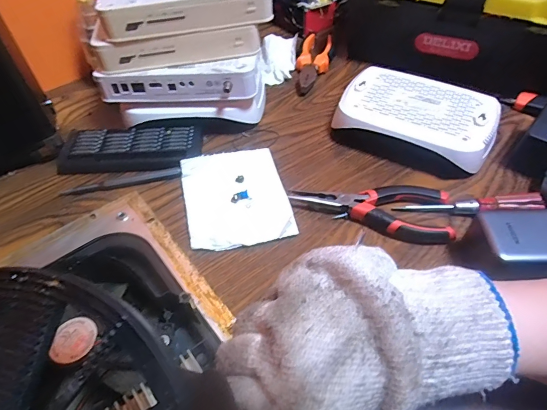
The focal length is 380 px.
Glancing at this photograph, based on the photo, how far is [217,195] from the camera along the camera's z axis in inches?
15.84

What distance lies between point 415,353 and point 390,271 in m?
0.040

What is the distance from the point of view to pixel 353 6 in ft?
1.776

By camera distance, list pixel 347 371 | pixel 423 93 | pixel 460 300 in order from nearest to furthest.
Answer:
pixel 347 371
pixel 460 300
pixel 423 93

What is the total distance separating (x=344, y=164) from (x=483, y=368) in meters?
0.287

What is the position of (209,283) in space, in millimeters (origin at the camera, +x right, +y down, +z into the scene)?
(-56, 70, 336)

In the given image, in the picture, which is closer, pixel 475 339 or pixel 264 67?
pixel 475 339

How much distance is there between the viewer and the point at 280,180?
1.345 ft

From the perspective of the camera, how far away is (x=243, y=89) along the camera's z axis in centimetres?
41.9

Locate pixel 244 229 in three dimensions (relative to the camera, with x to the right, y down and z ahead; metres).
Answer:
(-0.028, 0.024, 0.370)

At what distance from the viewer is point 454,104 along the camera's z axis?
43.7 cm

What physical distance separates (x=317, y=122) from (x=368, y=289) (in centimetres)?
33.3

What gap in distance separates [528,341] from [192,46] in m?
0.389

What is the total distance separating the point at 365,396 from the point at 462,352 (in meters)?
0.050

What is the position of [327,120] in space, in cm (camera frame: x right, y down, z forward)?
(6.7, -10.5, 47.2)

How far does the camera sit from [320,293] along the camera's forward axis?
181 millimetres

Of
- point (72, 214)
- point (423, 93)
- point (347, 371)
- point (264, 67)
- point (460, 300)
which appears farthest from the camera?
point (264, 67)

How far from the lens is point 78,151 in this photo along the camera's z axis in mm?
423

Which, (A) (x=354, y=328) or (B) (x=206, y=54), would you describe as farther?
(B) (x=206, y=54)

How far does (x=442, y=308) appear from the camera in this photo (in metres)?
0.177

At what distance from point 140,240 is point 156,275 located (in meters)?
0.035

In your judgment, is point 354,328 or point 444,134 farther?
point 444,134

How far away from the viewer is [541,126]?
0.383m
